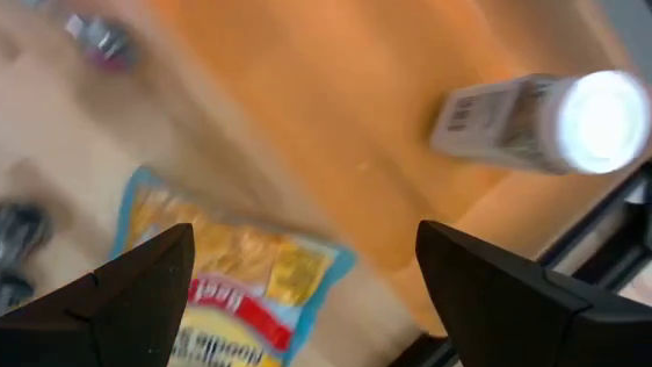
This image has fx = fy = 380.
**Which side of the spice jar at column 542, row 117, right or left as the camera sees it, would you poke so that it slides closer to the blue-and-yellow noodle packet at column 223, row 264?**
right

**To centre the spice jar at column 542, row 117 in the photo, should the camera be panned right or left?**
right

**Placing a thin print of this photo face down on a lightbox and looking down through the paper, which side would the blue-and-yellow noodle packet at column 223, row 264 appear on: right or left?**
right

